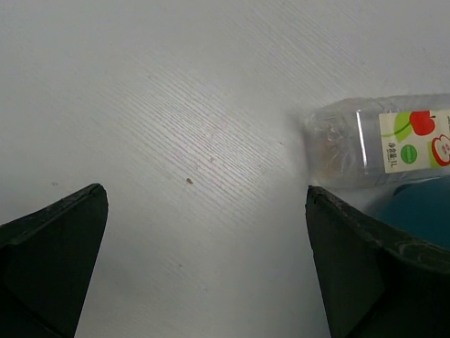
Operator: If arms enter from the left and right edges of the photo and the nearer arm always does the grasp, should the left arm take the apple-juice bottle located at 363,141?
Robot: No.
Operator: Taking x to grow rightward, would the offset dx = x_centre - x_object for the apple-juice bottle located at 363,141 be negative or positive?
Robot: Negative.
